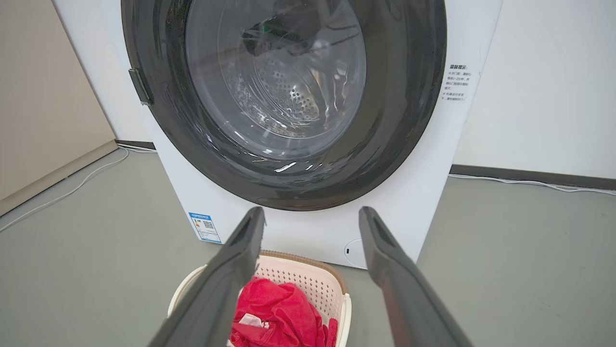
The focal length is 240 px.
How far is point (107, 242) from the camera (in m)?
0.823
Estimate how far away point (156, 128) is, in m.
0.531
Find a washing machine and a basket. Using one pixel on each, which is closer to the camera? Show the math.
Washing machine: pixel (306, 94), depth ≈ 44.2 cm
Basket: pixel (283, 268), depth ≈ 53.3 cm
Comparison: 44.2 < 53.3
Closer: washing machine
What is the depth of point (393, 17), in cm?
29.6
